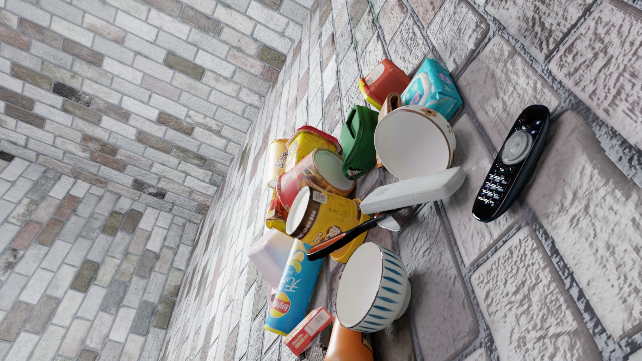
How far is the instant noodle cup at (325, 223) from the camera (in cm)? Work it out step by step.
Opposite edges: (292, 204), (364, 240)
Real size ≈ 14.4 cm
Size in pixels = √((364 − 292)² + (240 − 204)²) = 80 px
Focal length ≈ 460 px
Distance = focal length × real size ÷ size in pixels = 460 × 14.4 ÷ 80 = 82.8 cm
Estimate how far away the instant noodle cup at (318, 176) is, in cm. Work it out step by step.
Opposite edges: (279, 198), (355, 181)
Real size ≈ 15.7 cm
Size in pixels = √((355 − 279)² + (198 − 181)²) = 78 px
Distance = focal length × real size ÷ size in pixels = 460 × 15.7 ÷ 78 = 92.6 cm
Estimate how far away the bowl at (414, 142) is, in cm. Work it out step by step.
Opposite edges: (374, 142), (456, 142)
Real size ≈ 11.4 cm
Size in pixels = 456 − 374 = 82 px
Distance = focal length × real size ÷ size in pixels = 460 × 11.4 ÷ 82 = 64.0 cm
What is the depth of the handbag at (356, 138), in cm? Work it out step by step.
Opposite edges: (359, 105), (355, 180)
Real size ≈ 14.6 cm
Size in pixels = √((359 − 355)² + (180 − 105)²) = 75 px
Distance = focal length × real size ÷ size in pixels = 460 × 14.6 ÷ 75 = 89.5 cm
